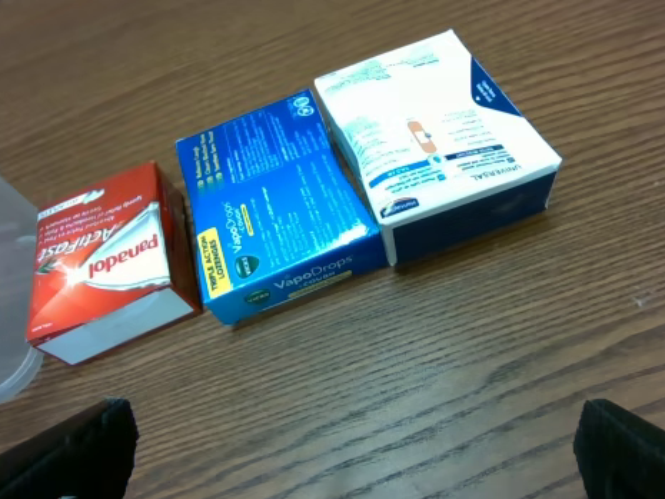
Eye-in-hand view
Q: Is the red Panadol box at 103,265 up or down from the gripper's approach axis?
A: down
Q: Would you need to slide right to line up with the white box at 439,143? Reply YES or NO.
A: YES
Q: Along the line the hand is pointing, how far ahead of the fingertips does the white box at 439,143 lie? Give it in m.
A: ~0.135 m
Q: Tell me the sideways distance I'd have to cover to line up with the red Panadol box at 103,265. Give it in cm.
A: left by 11.8 cm
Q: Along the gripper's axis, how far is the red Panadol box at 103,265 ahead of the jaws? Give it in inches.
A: ~5.0 in
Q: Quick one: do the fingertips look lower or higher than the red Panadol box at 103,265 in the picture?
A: lower
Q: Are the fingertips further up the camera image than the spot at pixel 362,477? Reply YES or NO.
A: YES
